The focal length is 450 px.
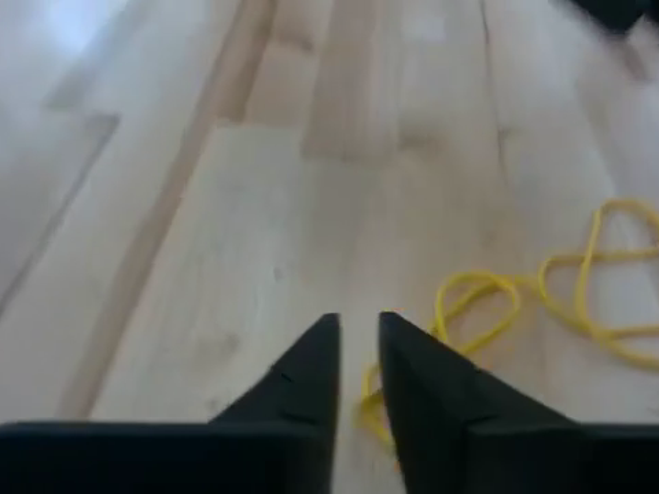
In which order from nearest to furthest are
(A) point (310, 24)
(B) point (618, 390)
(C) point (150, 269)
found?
1. (B) point (618, 390)
2. (C) point (150, 269)
3. (A) point (310, 24)

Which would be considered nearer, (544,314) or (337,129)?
(544,314)

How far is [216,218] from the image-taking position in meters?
0.17

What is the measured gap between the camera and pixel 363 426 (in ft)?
0.41

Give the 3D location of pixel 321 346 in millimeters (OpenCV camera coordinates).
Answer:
(-2, 19, 84)

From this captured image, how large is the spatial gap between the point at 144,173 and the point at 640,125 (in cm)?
23.0

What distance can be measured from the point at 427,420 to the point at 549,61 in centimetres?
24.3

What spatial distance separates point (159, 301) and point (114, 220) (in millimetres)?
44

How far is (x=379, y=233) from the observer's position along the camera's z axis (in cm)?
16.9

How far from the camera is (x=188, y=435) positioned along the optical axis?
34 mm

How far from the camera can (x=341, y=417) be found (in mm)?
127

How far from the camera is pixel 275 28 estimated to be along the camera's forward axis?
0.868ft

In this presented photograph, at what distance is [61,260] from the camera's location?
0.16 metres

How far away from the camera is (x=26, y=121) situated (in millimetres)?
206

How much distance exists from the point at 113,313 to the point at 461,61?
8.48 inches

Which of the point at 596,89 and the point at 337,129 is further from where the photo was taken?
the point at 596,89

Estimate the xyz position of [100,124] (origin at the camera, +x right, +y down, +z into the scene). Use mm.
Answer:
(-108, -58, 206)

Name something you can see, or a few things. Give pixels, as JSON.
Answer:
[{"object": "yellow rubber band", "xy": [468, 309]}]
